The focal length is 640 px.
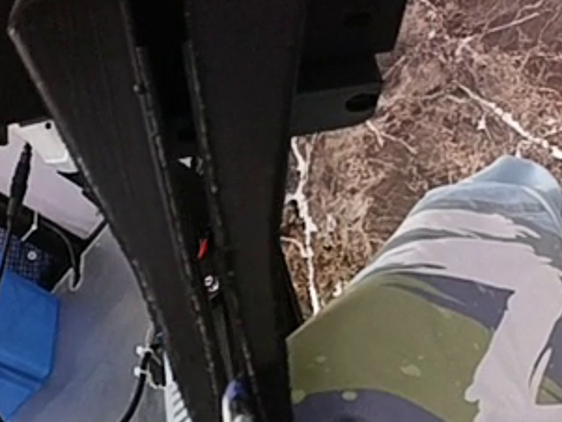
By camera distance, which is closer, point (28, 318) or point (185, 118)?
point (185, 118)

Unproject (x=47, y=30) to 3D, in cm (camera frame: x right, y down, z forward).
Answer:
(-3.6, -2.8, 9.2)

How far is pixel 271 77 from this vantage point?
95mm

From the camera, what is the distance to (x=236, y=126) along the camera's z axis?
0.09 m

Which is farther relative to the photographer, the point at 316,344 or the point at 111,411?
the point at 111,411

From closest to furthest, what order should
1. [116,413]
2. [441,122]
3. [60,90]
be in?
[60,90] → [441,122] → [116,413]

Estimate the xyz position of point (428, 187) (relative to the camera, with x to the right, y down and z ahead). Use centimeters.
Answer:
(9.3, -1.5, 39.9)

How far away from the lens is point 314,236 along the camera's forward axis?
0.46m

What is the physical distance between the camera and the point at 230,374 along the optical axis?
94 mm

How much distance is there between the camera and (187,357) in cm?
9.3

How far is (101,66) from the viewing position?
92 millimetres

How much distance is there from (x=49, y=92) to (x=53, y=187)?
0.73m

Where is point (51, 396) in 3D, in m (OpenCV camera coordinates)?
(-0.262, 0.208, 0.674)

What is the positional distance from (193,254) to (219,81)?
1.03 inches

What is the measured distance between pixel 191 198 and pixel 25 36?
37 mm

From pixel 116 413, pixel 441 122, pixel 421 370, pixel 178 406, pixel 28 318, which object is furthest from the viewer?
pixel 28 318

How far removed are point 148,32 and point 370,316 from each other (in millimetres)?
70

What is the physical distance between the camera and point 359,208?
44.1 cm

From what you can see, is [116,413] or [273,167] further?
[116,413]

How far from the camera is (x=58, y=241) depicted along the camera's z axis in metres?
0.81

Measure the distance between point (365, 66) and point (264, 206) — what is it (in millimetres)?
68

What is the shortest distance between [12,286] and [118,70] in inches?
28.40

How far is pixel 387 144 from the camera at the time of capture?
0.45 m
